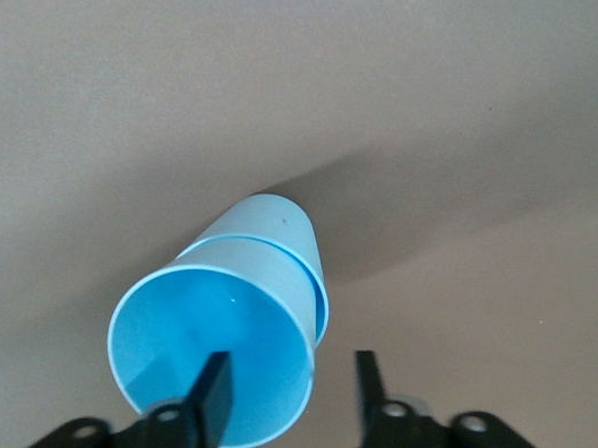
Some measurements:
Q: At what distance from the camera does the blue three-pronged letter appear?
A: Blue three-pronged letter not visible
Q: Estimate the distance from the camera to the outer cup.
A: About 200 mm
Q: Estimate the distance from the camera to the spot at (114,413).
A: About 323 mm
